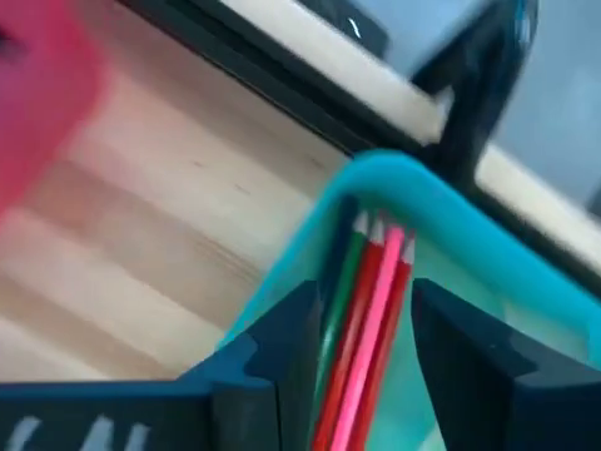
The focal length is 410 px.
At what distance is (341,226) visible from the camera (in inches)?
7.19

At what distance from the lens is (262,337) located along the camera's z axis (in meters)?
0.072

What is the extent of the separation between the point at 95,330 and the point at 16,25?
0.131 meters

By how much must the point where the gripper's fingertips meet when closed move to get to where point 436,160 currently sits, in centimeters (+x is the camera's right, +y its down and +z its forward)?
(3.7, -4.5, 5.7)

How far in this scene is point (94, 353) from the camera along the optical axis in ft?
0.611

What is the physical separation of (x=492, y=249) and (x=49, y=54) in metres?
0.201

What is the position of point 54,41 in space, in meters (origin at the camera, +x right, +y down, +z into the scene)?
(-0.101, -0.076, 0.175)

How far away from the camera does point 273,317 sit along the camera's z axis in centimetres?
8.0

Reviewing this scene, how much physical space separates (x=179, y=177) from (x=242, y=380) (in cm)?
14.0

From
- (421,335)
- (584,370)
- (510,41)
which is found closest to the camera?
(584,370)

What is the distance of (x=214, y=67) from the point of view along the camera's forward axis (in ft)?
0.594

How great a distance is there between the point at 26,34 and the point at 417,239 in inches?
7.37

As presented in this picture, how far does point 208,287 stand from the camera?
0.187 m

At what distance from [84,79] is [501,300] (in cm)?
21.2

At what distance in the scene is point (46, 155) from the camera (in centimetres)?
18.0

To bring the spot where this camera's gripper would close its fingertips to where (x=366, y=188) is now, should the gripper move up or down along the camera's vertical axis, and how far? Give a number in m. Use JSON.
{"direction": "up", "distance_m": 0.034}

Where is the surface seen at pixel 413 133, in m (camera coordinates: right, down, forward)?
(0.050, -0.040, 0.175)

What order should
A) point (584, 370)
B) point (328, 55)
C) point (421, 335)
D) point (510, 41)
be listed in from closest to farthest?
point (584, 370)
point (421, 335)
point (510, 41)
point (328, 55)

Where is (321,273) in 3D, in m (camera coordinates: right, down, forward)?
(0.010, 0.022, 0.185)

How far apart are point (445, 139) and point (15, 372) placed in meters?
0.209

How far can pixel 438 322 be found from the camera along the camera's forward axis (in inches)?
3.25

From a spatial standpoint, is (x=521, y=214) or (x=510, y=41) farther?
(x=521, y=214)

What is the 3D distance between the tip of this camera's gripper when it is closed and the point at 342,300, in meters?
0.075

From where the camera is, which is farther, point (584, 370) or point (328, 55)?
point (328, 55)

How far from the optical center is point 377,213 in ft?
0.592

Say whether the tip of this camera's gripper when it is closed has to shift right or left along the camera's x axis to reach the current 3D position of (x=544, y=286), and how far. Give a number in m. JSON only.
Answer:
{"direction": "right", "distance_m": 0.082}

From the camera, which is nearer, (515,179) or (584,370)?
(584,370)
